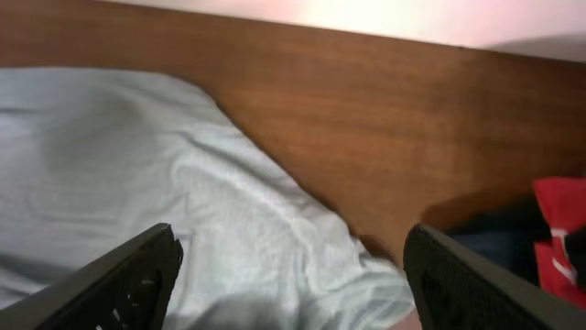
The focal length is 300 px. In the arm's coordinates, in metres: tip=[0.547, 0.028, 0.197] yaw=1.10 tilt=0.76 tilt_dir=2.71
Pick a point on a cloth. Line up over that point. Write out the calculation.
Cloth: at (126, 157)
Spot straight below the gripper: (297, 269)
Error right in the image ~ -0.186 m
Error up in the image ~ 0.113 m
Image right, in the arm's axes = (cos(yaw), sin(yaw)) = (cos(1.10), sin(1.10)) = (0.454, 0.891)
Image up, in the arm's axes = (-sin(yaw), cos(yaw)) = (-0.891, 0.454)
Move = error right * image right + error up * image up = -0.186 * (0.454, 0.891) + 0.113 * (-0.891, 0.454) = (-0.185, -0.114) m
New position = tip + move = (0.547, 0.028) + (-0.185, -0.114) = (0.362, -0.086) m
Distance to move = sqrt((-0.185)**2 + (-0.114)**2) = 0.217 m
Lined up already (within 0.02 m)? 0.217 >= 0.02, so no
